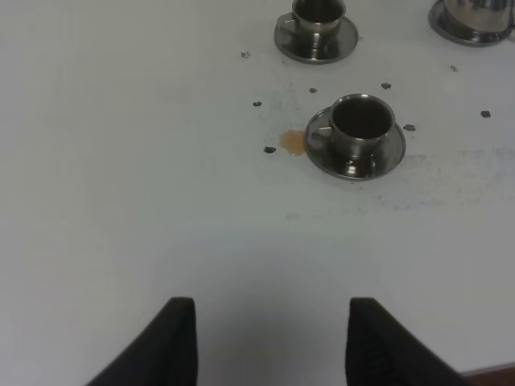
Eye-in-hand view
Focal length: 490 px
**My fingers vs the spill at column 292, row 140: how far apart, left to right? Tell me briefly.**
2.8 cm to the right, approximately.

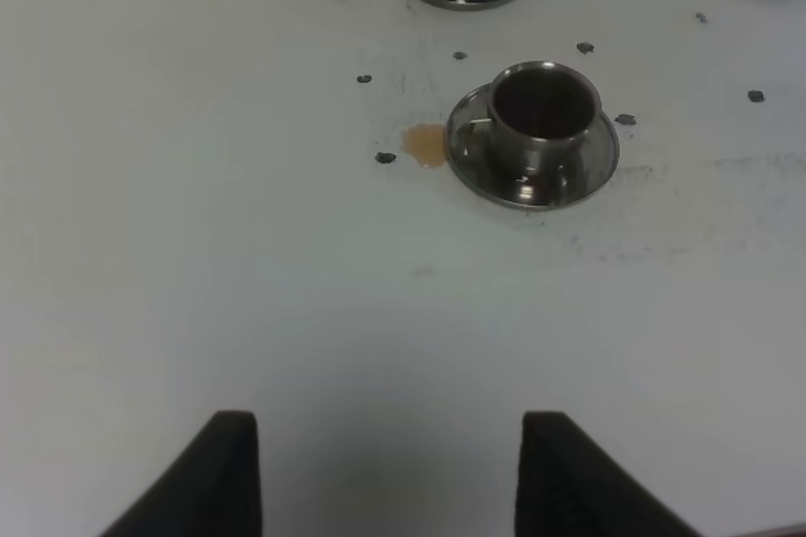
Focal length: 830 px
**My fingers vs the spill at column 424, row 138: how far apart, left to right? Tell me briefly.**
2.8 cm to the right, approximately.

